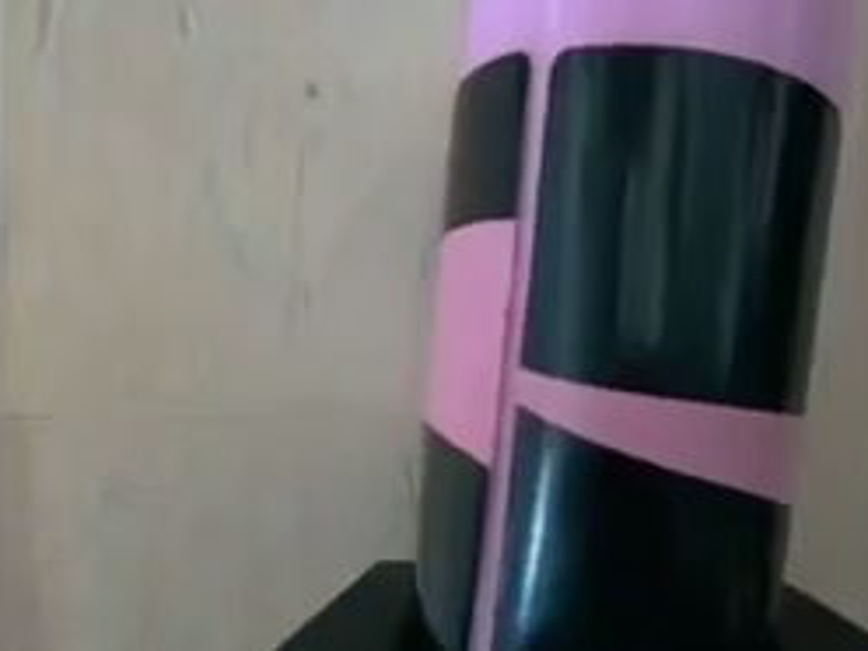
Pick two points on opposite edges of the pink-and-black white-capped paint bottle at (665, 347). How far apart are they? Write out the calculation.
Actual size ≈ 3.0 cm
Endpoints: (434, 323), (807, 363)
Size in the image = √((807 - 434)² + (363 - 323)²) = 375 px
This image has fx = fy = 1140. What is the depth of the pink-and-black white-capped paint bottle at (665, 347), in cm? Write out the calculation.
Depth = focal length × actual size / size in the image = 1140 × 3.0 / 375 = 9.1 cm
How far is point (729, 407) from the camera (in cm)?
8.4
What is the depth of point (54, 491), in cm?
10.8
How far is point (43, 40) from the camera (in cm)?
11.1
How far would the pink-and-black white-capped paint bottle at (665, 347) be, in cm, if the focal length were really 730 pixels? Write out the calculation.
Depth = focal length × actual size / size in the image = 730 × 3.0 / 375 = 5.8 cm
